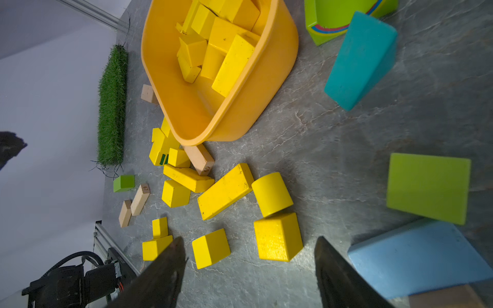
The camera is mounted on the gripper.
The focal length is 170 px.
Before the grasp: does the yellow block near (x=231, y=187) fit within a 2 cm grip aperture? (yes/no)
no
need width of the yellow cylinder near (x=271, y=193)
I need it in centimetres.
2.9 cm
Depth comparison between the yellow block near (x=231, y=187) and the yellow-orange oval plastic tub near (x=202, y=116): which is farther?
the yellow-orange oval plastic tub
Depth estimate for the yellow cylinder near (x=271, y=193), please. I need it in centimetres.
15.3 cm
need distance the yellow block near (x=231, y=187) to the yellow cylinder near (x=271, y=193)
I need it in centimetres.
5.9 cm
